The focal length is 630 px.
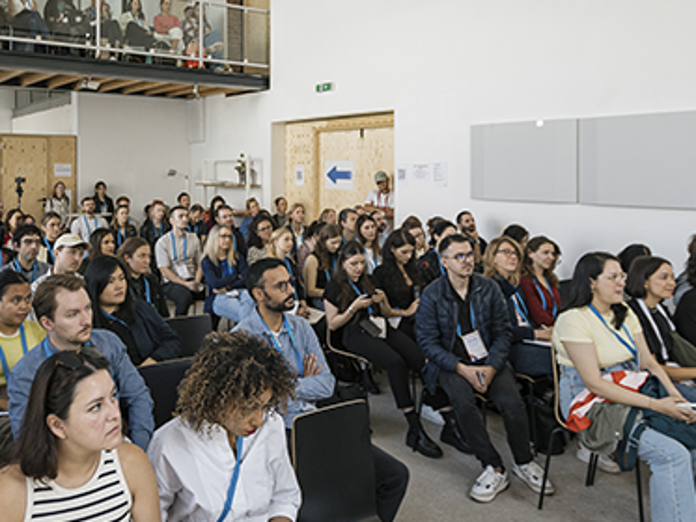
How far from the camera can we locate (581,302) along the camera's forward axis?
131 inches

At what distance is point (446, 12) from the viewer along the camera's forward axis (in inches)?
294

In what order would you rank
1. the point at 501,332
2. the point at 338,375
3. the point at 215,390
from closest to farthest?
the point at 215,390 → the point at 501,332 → the point at 338,375

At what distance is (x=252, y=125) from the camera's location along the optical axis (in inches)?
404

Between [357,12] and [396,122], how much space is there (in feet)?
5.77

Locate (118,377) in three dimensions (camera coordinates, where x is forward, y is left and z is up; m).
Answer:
(2.45, 0.91, -0.45)

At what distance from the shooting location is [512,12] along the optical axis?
6880mm

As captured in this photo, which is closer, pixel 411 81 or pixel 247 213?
pixel 411 81

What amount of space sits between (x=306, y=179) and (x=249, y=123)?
1.57m

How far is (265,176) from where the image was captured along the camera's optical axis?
33.1 ft

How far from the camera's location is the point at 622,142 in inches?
246

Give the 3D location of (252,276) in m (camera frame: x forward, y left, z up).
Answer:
(3.11, 0.49, -0.07)

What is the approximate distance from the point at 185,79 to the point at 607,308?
718 centimetres

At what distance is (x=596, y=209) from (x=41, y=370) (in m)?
5.97

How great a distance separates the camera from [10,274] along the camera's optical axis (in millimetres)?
2875

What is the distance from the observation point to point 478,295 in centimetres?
393

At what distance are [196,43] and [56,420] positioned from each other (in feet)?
27.3

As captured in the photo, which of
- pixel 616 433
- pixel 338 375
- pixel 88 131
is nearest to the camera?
pixel 616 433

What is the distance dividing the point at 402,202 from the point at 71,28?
15.8 feet

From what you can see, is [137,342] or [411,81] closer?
[137,342]

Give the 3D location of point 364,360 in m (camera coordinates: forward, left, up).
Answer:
(4.32, -0.07, -0.62)

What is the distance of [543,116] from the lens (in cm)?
678

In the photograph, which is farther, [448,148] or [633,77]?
[448,148]
